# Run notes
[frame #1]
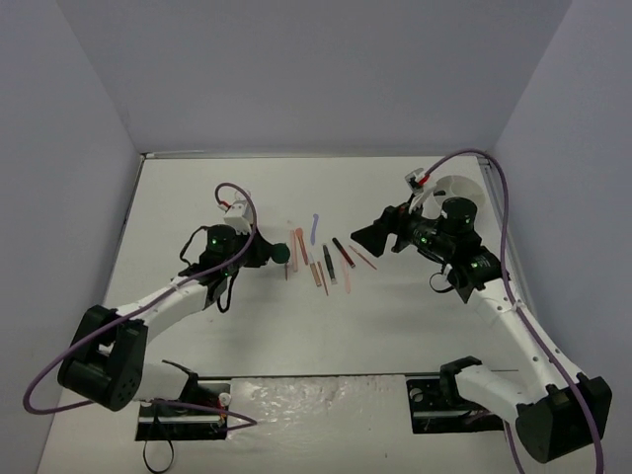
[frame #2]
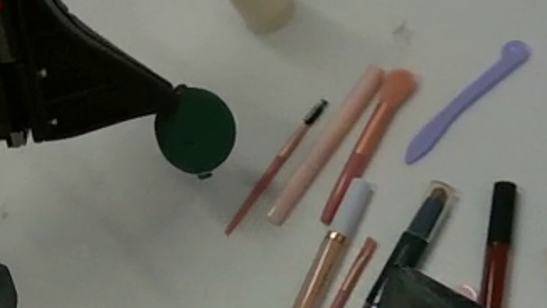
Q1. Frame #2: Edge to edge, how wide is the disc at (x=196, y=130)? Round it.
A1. 5 cm.

